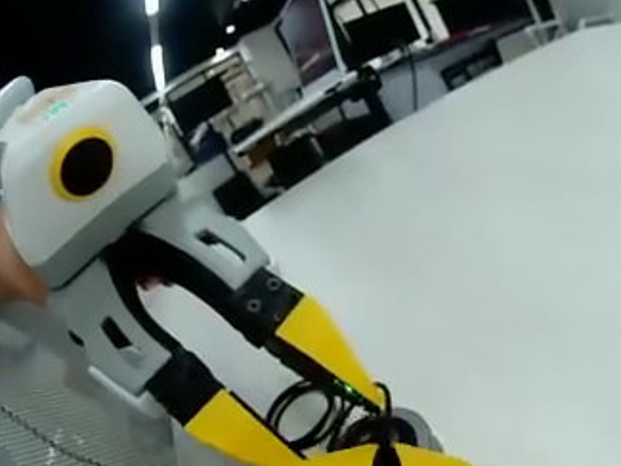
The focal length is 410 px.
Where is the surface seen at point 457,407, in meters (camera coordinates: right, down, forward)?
(0.060, 0.075, 0.151)

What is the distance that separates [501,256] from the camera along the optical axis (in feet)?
0.727

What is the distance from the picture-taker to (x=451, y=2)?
2572mm

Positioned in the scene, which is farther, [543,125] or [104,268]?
[543,125]

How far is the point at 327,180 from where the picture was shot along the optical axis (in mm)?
573

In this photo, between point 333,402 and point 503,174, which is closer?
point 333,402

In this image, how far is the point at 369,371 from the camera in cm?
20.0

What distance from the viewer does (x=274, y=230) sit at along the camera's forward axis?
498mm

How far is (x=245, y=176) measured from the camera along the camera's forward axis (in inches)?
149.36

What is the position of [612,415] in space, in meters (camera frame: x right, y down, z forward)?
(0.105, 0.067, 0.104)

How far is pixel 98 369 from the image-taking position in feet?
0.423

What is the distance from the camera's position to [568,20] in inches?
64.47

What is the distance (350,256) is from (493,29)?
2061mm

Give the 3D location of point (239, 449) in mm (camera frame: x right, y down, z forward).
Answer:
(-26, 70, 118)

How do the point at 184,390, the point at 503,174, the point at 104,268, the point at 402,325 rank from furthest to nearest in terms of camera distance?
the point at 503,174
the point at 402,325
the point at 104,268
the point at 184,390

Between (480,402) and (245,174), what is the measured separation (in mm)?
3788

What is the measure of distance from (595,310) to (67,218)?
221 millimetres

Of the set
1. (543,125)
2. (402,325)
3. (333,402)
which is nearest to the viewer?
(333,402)

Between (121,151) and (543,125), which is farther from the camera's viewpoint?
(543,125)

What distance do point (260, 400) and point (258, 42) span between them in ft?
16.390

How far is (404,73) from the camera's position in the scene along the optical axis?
6.377ft

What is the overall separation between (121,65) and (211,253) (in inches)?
179.76

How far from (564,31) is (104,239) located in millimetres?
2370
